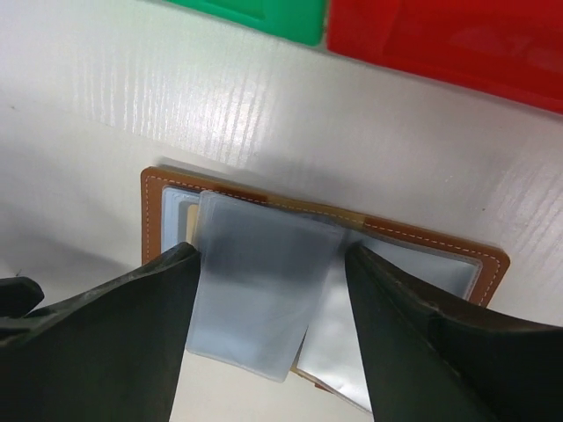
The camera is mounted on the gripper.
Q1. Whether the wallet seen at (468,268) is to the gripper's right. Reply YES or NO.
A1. YES

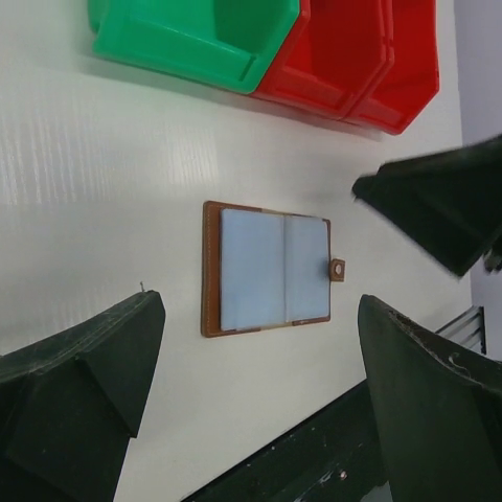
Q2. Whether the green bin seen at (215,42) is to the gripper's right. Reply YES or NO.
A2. NO

